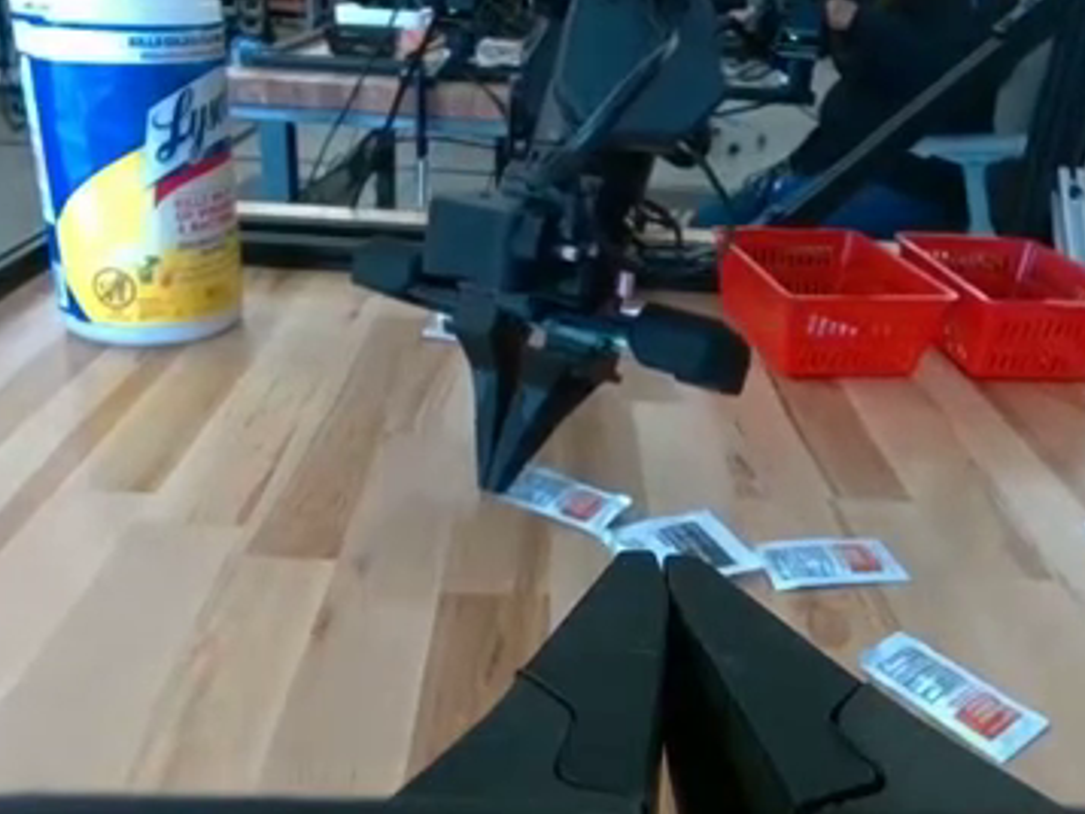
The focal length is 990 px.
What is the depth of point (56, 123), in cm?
52.8
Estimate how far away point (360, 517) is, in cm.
43.7
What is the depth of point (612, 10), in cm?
35.4
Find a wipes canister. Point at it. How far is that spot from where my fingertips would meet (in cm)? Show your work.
Where the fingertips would meet: at (676, 614), depth ≈ 11.0 cm
Wipes canister: at (113, 7), depth ≈ 50.1 cm
Forward = object depth - fingertip depth = 50.1 - 11.0 = 39.1 cm
Right of the fingertips ≈ -25.2 cm
Down from the fingertips ≈ -24.2 cm
Straight-line distance = √(forward² + right² + down²) = √(39.1² + (-25.2)² + (-24.2)²) = 52.4 cm
